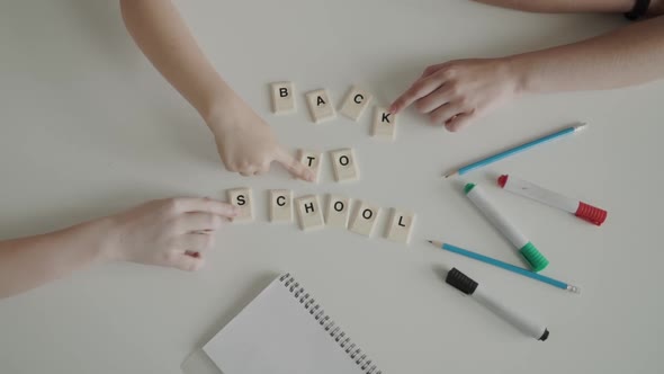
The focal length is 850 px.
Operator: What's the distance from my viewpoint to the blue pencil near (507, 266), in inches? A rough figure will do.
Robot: 39
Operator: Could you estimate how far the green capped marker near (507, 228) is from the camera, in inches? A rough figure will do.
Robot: 39
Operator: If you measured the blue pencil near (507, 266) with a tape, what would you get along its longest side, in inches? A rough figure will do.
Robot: 7
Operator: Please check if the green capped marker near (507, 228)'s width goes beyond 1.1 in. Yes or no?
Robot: no
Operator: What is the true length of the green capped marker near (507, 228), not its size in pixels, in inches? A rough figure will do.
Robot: 5
